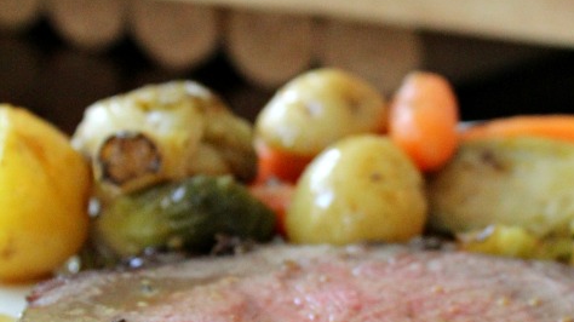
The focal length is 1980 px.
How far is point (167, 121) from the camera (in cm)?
44.3
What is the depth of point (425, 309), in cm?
39.9
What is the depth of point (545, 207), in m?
0.46
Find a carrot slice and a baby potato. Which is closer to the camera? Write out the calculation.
Carrot slice: at (550, 130), depth ≈ 49.5 cm
Baby potato: at (357, 195), depth ≈ 43.8 cm
Compare the depths: 43.8 < 49.5
Answer: baby potato
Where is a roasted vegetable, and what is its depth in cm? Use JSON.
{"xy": [541, 185], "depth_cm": 45.8}
